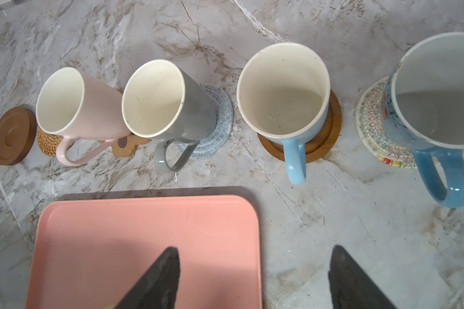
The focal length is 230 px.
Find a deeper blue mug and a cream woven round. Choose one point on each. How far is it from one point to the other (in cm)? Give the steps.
Deeper blue mug: pixel (458, 93), depth ≈ 21.1 cm
Cream woven round: pixel (372, 119), depth ≈ 27.3 cm
Difference across the image ≈ 5.1 cm
Depth difference = 27.3 - 21.1 = 6.2 cm
Total distance = sqrt(difference across the image^2 + depth difference^2) = sqrt(5.1^2 + 6.2^2) = 8.0 cm
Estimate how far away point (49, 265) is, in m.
0.373
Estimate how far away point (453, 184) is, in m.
0.168
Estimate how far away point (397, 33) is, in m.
0.291
